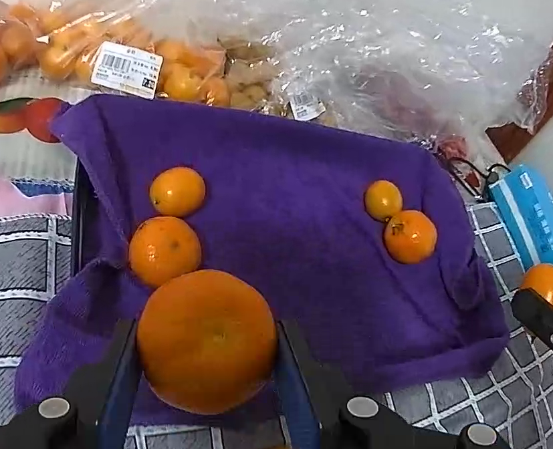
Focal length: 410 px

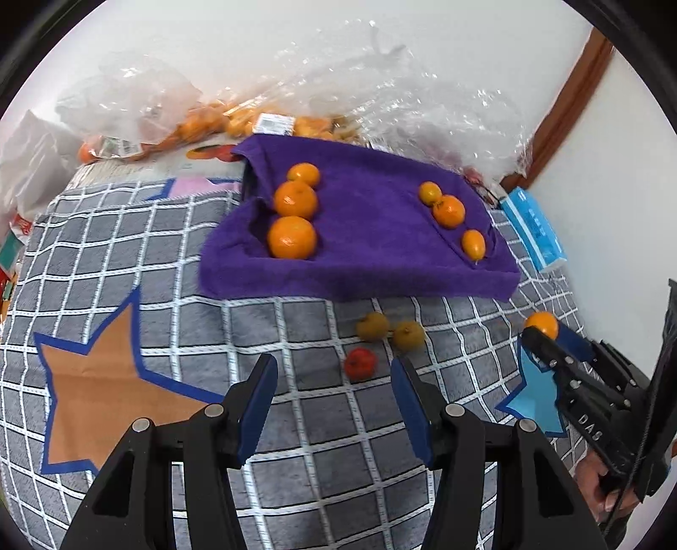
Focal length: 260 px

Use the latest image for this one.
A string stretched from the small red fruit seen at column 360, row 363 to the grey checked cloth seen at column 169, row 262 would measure 174 mm.
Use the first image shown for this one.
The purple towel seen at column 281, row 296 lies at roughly 266 mm from the camera.
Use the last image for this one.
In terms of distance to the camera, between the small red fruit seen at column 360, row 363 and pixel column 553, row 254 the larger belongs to pixel column 553, row 254.
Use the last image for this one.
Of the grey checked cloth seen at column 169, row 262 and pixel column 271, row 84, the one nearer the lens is the grey checked cloth seen at column 169, row 262.
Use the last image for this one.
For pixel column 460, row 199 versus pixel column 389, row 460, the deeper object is pixel column 460, row 199.
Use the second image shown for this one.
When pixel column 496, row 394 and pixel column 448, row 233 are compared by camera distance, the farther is pixel column 448, row 233.
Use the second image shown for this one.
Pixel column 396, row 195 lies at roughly 321 mm from the camera.
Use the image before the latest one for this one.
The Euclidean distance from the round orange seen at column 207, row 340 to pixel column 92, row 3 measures 295 mm.
